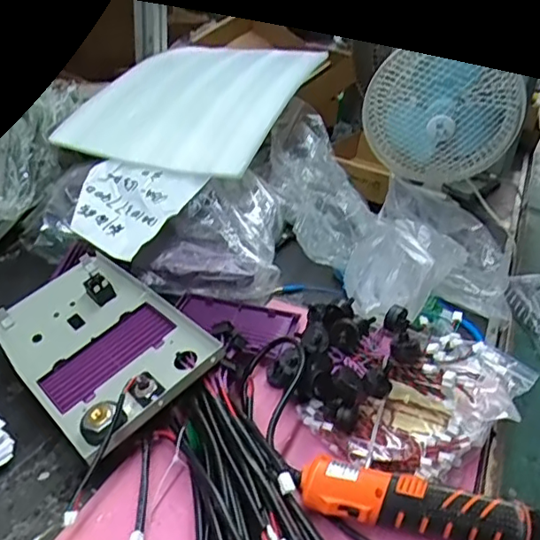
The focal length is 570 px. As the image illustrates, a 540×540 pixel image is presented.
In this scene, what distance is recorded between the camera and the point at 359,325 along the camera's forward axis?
1.932ft

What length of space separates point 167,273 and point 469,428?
390 millimetres

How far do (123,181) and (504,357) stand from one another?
1.681ft

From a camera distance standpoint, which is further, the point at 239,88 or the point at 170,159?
the point at 239,88

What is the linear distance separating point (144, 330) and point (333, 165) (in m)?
0.455

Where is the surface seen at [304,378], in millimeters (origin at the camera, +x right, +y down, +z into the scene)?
(33, 105, 555)

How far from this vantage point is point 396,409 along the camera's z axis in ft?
1.804

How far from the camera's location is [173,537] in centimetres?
44.9

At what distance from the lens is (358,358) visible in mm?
568

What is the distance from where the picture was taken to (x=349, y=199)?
878 millimetres

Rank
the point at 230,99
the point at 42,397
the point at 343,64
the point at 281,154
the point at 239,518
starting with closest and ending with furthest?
the point at 239,518 < the point at 42,397 < the point at 230,99 < the point at 281,154 < the point at 343,64

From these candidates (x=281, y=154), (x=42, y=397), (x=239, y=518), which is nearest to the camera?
(x=239, y=518)

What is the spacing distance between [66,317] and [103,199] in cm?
18.2

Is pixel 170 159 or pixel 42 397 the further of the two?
pixel 170 159

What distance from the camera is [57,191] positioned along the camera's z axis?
0.783 metres

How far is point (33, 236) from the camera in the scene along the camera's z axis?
799 millimetres

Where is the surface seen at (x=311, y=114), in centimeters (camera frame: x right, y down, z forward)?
(7.1, -26.8, 98.9)

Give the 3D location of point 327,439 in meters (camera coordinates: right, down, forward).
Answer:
(0.053, 0.158, 0.536)

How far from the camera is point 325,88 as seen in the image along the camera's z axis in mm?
1233

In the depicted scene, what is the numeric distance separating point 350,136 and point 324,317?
0.920m

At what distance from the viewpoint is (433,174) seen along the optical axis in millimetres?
922

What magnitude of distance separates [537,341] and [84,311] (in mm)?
540

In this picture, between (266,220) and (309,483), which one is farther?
(266,220)
